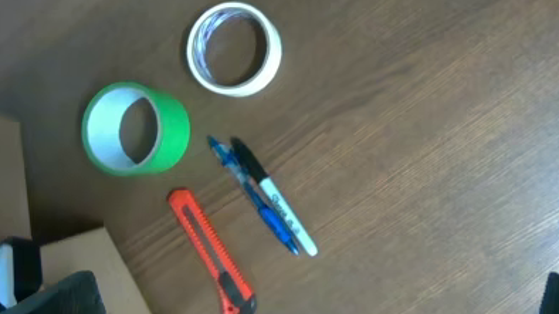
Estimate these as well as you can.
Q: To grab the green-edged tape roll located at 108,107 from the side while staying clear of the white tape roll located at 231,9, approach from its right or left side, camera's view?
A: left
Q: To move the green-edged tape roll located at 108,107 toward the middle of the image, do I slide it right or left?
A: right
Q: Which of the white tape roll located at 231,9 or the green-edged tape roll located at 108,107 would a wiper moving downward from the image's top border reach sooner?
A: the white tape roll
